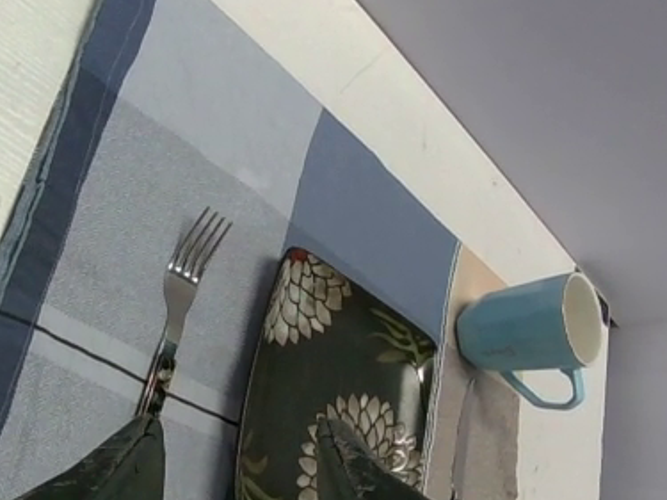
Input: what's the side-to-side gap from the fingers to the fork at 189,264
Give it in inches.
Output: left 1.7
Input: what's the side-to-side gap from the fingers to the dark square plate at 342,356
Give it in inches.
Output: right 2.5
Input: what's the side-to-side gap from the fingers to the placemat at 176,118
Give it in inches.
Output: left 2.1
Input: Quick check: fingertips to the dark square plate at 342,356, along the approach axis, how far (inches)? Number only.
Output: 10.0
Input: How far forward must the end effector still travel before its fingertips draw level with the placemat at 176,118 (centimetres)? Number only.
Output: 32.4
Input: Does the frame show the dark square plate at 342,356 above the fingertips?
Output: yes
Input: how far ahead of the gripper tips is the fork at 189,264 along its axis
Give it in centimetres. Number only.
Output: 24.6
